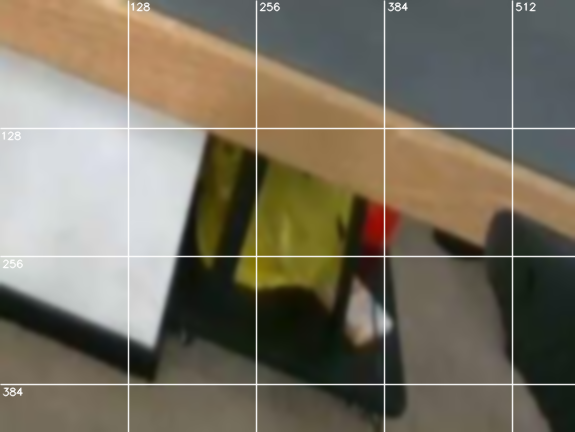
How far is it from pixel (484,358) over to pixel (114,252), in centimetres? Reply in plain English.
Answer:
Roughly 84.5 cm.
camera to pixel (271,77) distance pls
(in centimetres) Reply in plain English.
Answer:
I'd say 23.2 cm.
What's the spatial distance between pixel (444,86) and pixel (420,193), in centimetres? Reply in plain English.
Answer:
About 3.6 cm apart.
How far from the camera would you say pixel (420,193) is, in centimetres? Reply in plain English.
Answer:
The camera is 24.7 cm from pixel (420,193).
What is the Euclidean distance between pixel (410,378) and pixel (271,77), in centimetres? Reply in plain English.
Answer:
Just about 128.1 cm.
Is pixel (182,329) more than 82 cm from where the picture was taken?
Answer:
Yep
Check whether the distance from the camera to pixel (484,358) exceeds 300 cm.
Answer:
Nope
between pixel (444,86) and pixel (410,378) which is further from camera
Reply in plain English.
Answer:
Pixel (410,378).
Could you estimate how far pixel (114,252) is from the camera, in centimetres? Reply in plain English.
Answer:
Roughly 113.9 cm from the viewpoint.
